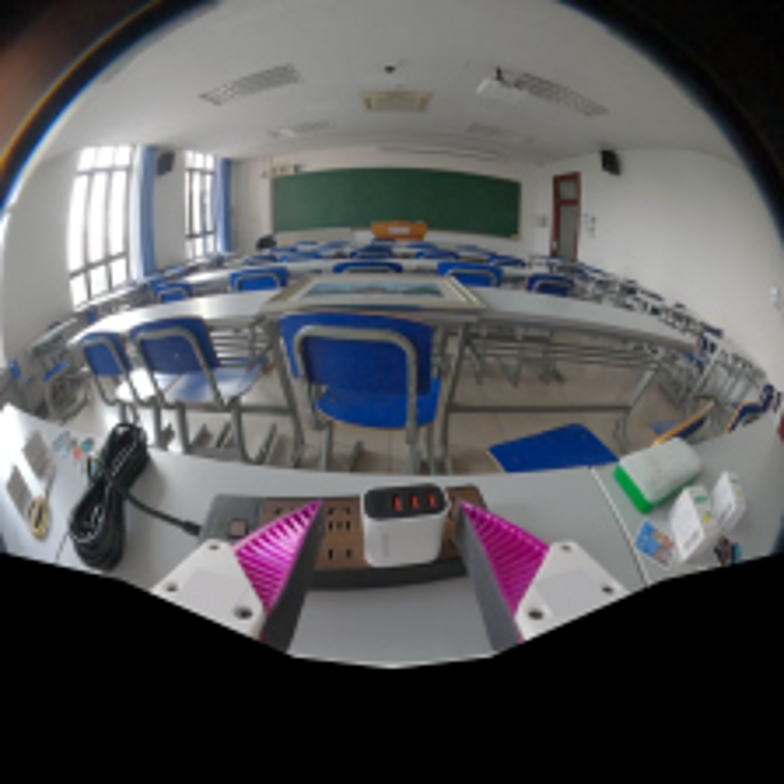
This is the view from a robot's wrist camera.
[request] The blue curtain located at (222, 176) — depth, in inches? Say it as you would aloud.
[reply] One hundred seventy-nine inches.
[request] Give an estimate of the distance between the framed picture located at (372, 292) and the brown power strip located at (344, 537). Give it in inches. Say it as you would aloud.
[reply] Thirty-four inches.
